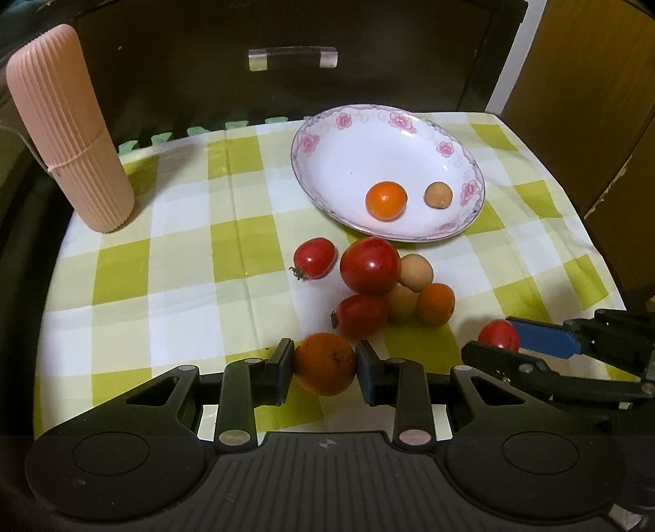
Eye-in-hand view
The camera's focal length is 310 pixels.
Edge to edge, the big red tomato at (369, 264) spans 4 cm.
